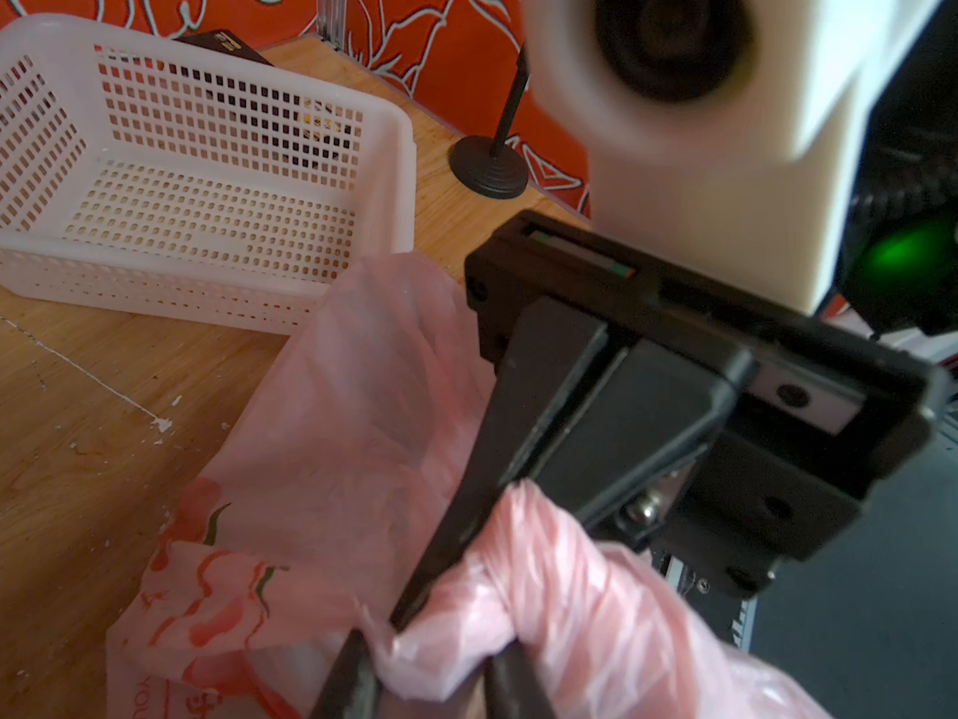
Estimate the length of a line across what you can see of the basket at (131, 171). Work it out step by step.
Actual size ≈ 24.3 cm
Edges: (104, 307), (167, 40)
Size in pixels = √((167 − 104)² + (307 − 40)²) = 274 px
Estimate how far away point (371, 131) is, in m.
0.46
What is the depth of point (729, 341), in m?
0.10
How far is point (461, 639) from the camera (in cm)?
7.7
